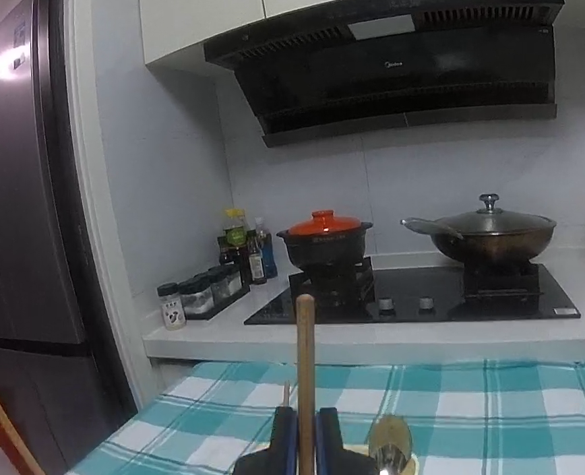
pixel of the metal spoon = (391, 442)
pixel of the wok = (493, 237)
teal checked tablecloth pixel = (513, 436)
